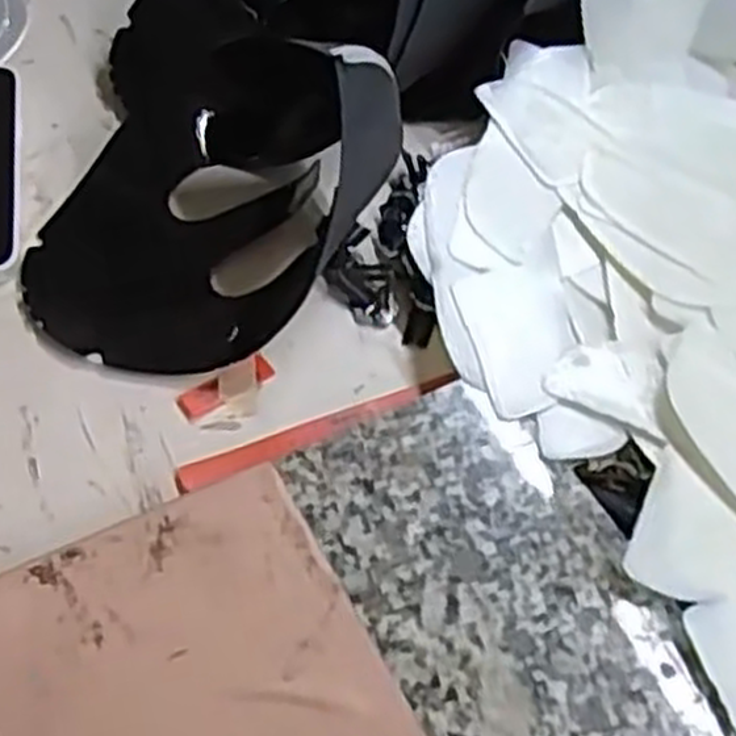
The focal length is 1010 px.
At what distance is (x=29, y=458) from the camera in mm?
480

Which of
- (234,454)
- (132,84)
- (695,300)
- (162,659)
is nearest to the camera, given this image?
(162,659)

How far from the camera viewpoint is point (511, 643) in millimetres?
449

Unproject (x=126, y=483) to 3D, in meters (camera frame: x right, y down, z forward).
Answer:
(-0.116, 0.054, 0.484)

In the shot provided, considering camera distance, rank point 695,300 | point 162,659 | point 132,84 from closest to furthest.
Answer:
point 162,659 < point 695,300 < point 132,84

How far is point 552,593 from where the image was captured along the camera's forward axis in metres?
0.464

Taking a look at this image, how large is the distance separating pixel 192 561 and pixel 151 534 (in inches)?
0.82

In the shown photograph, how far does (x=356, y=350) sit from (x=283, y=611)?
16.0cm

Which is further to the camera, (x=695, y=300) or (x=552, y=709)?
(x=695, y=300)

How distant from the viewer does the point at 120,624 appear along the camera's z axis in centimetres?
41.9

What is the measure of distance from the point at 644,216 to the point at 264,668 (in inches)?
12.85

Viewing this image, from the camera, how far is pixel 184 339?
0.520 meters

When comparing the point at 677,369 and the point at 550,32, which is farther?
the point at 550,32

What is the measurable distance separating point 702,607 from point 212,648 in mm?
204

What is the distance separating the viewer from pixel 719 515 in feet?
1.619

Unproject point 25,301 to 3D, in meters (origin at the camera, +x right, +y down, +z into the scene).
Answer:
(-0.185, -0.035, 0.528)

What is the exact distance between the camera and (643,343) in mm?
539

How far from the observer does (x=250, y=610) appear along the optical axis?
0.434 metres

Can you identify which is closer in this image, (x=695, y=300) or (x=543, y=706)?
(x=543, y=706)

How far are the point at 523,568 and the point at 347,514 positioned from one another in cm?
7.7

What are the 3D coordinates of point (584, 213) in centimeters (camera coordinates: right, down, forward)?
(11.8, -8.8, 58.2)

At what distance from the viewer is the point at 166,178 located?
0.573 m

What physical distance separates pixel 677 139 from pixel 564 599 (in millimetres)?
299
